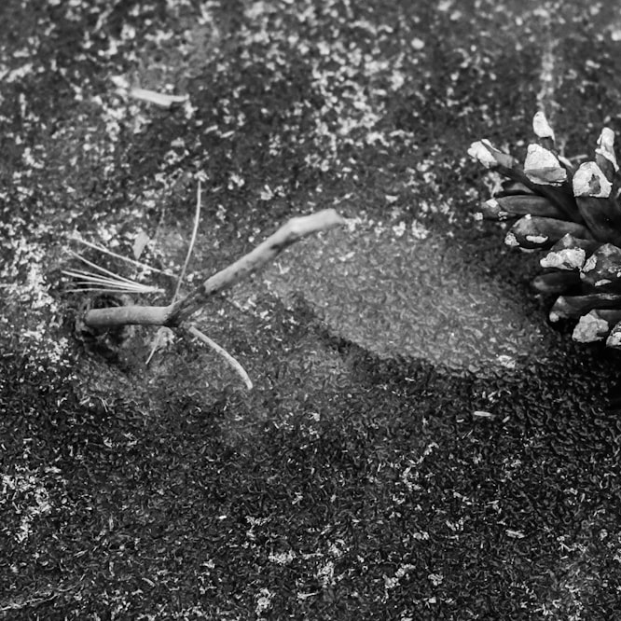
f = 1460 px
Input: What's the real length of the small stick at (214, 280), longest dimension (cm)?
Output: About 6.0 cm.
